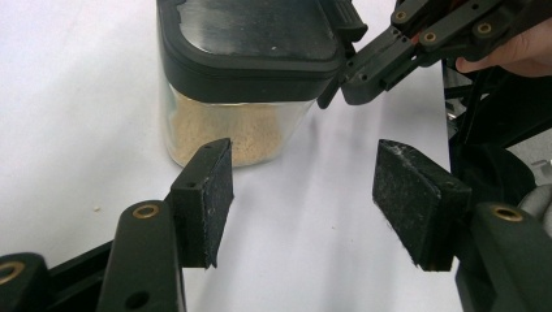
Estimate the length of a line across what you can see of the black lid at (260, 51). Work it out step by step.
Physical size ≈ 7.7 cm
Edges: (162, 51), (343, 51)
Size in pixels = 343 − 162 = 181 px
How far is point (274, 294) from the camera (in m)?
0.149
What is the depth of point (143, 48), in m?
0.200
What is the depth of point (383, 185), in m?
0.097
